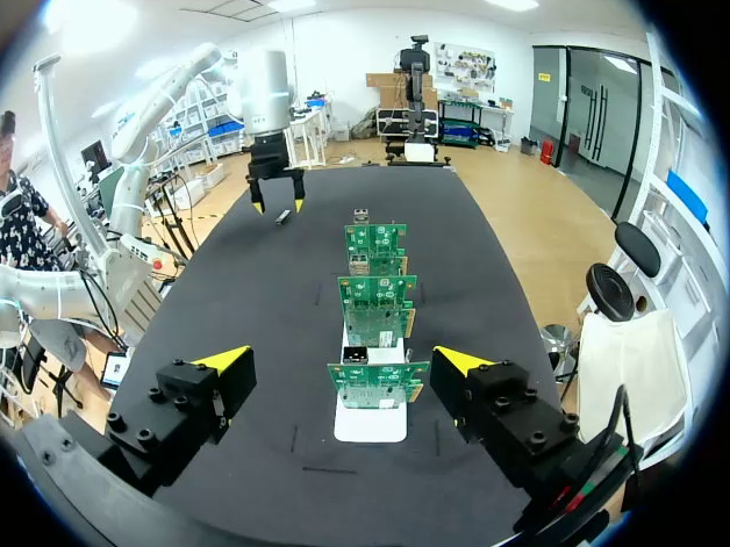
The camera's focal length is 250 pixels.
the depth at the surface at (477, 379)?
Options: 6.9 centimeters | 11.1 centimeters | 4.3 centimeters
6.9 centimeters
distance from camera to the surface at (301, 223)?
Options: 36.8 centimeters | 17.8 centimeters | 25.6 centimeters | 52.9 centimeters
52.9 centimeters
Who is nearer to the camera, the surface at (307, 340) or the surface at (388, 429)?
Options: the surface at (388, 429) | the surface at (307, 340)
the surface at (388, 429)
Say which is more distant from the camera: the surface at (550, 256) or the surface at (305, 382).
Options: the surface at (305, 382) | the surface at (550, 256)
the surface at (550, 256)
i need the depth for the surface at (400, 232)
Options: 25.6 centimeters | 55.0 centimeters | 11.9 centimeters
25.6 centimeters
